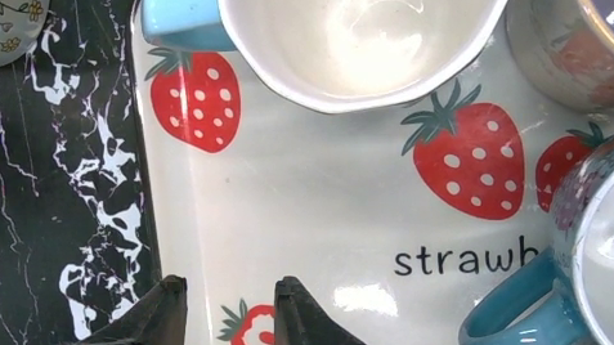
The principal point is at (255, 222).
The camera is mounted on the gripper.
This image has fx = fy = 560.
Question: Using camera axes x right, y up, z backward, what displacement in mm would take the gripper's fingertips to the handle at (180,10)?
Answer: (-16, 84, -26)

